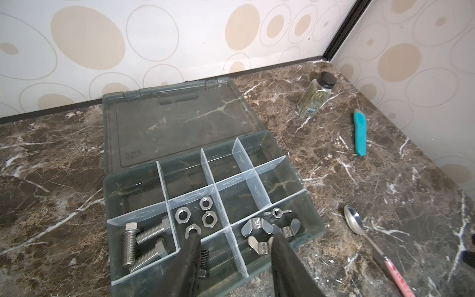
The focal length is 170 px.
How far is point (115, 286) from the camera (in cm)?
19.1
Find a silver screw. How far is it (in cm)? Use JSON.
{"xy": [162, 228], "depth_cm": 24.9}
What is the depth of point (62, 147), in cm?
30.1
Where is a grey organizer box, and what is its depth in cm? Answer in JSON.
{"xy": [141, 202], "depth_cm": 27.9}
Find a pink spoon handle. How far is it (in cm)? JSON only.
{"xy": [401, 284], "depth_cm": 28.4}
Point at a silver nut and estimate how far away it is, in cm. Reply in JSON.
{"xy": [210, 213], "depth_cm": 27.8}
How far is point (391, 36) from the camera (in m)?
0.523
